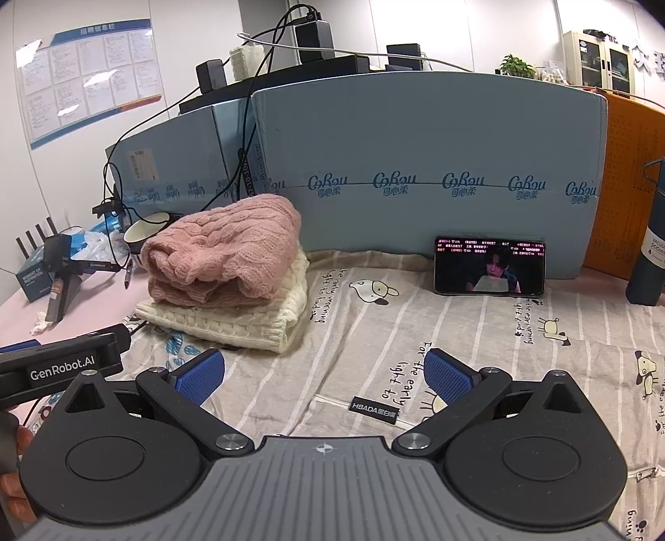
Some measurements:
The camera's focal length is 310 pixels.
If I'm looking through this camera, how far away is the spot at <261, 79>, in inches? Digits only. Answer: 15.8
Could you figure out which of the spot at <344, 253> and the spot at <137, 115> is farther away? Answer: spot at <137, 115>
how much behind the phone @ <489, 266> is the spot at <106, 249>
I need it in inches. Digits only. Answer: 11.6
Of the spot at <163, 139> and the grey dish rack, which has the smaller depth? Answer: no grey dish rack visible
